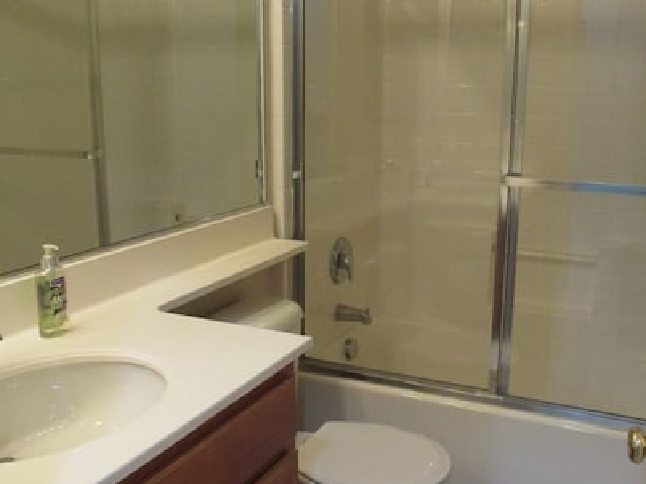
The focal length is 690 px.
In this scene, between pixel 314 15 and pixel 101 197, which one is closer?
pixel 101 197

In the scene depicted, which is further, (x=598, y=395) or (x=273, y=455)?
(x=598, y=395)

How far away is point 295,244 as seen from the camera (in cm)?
235

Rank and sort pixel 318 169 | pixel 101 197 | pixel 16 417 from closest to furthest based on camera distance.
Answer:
pixel 16 417
pixel 101 197
pixel 318 169

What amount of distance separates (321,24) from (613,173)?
1.26 metres

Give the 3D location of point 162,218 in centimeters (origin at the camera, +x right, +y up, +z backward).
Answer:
(-45, 7, -203)

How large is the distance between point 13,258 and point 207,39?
3.20 ft

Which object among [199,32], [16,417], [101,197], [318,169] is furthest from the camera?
[318,169]

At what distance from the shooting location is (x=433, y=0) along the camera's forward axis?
2.76 m

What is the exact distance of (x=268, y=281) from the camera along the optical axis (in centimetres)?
244

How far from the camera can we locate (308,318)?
104 inches

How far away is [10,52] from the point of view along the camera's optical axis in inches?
64.5

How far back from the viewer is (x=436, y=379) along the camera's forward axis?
2.60m

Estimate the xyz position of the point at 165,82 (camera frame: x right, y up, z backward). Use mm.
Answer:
(-471, 483, -2135)

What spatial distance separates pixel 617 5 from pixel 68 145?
2.00 meters

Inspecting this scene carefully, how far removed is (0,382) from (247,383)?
1.49 feet

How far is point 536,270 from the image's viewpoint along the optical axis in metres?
2.85

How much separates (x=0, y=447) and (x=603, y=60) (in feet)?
7.74

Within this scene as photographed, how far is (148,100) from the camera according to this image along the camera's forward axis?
2.08 m

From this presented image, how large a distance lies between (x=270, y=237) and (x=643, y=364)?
5.06 feet

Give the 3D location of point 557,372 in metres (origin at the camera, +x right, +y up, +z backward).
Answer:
(0.95, -0.53, -2.76)

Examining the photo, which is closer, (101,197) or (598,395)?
(101,197)

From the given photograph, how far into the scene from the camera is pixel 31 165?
5.61ft
